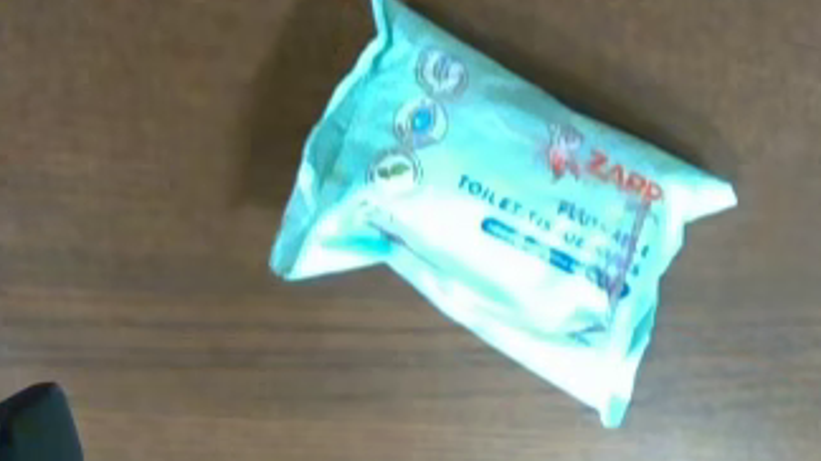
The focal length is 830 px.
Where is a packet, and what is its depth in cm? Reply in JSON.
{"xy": [470, 186], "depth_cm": 21.9}
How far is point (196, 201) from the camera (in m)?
0.237
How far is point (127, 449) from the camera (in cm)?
24.0
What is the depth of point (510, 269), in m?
0.223
